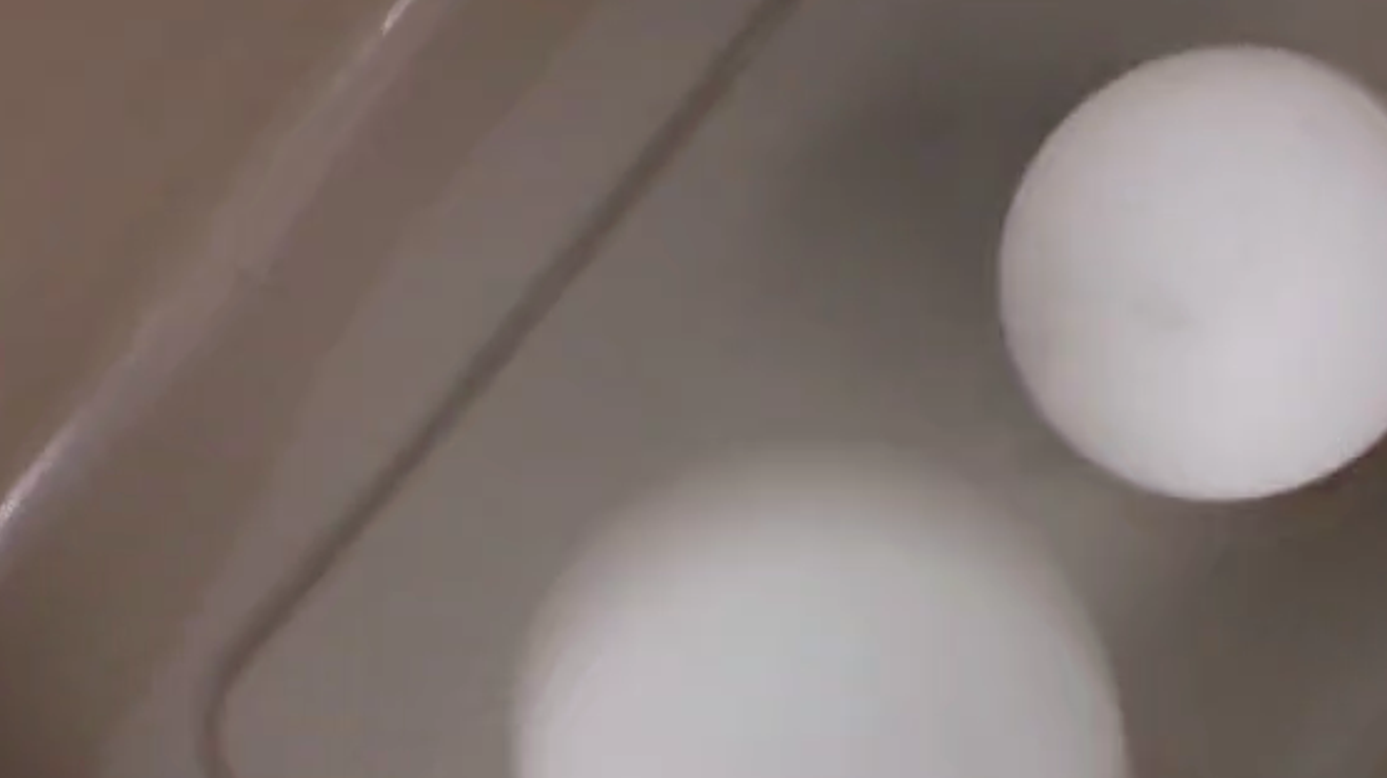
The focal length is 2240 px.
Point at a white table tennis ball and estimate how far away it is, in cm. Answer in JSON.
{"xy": [1226, 242], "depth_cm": 19.2}
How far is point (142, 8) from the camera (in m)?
0.23
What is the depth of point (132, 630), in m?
0.25
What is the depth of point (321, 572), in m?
0.25
